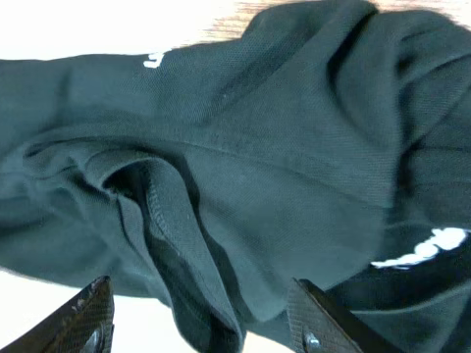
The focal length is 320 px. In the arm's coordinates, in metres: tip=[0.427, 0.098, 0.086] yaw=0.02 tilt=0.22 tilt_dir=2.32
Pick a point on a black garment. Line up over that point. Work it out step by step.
Black garment: pixel (232, 171)
Going straight down, the gripper lands at: (229, 206)
Gap right in the image: about 0.000 m
Gap up in the image: about 0.019 m
Image right, in the arm's axes = (cos(yaw), sin(yaw)) = (cos(0.02), sin(0.02)) = (1.000, 0.020)
Image up, in the arm's axes = (-sin(yaw), cos(yaw)) = (-0.020, 1.000)
Move = gap right * image right + gap up * image up = 0.000 * (1.000, 0.020) + 0.019 * (-0.020, 1.000) = (0.000, 0.019) m
New position = tip + move = (0.427, 0.098) + (0.000, 0.019) = (0.427, 0.117) m
Length of the move = sqrt(0.000^2 + 0.019^2) = 0.019 m
Lined up before the move (within 0.02 m)? 0.019 < 0.02, so yes
